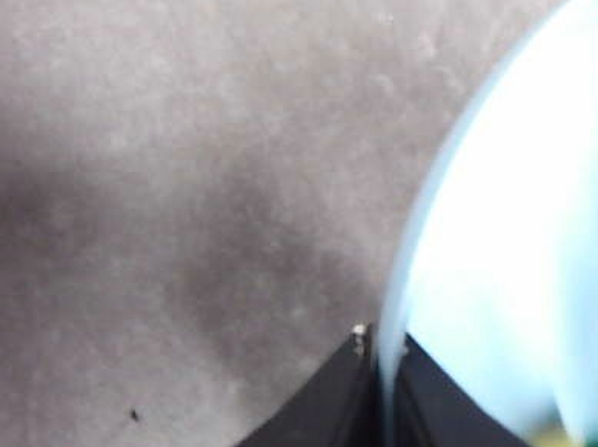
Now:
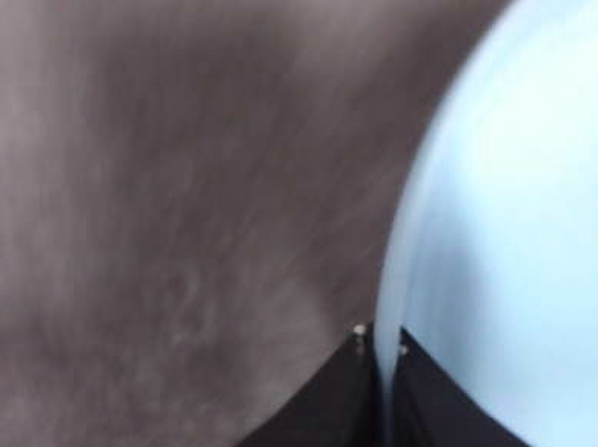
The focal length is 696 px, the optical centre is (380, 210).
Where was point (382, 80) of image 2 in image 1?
out of view
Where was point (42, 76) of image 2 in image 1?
out of view
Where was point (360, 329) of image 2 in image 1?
on the gripper
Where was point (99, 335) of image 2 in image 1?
out of view
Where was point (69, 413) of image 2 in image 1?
out of view
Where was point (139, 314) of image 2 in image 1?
out of view
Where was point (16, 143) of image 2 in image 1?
out of view
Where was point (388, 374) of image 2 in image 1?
on the gripper
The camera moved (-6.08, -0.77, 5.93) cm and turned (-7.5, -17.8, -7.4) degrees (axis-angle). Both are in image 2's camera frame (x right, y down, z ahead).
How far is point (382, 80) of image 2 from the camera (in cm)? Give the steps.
In image 1: out of view, so can't triangulate
Depth by eye ≈ 21.8 cm
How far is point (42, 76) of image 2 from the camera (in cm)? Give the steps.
In image 1: out of view, so can't triangulate
Depth by eye ≈ 20.5 cm
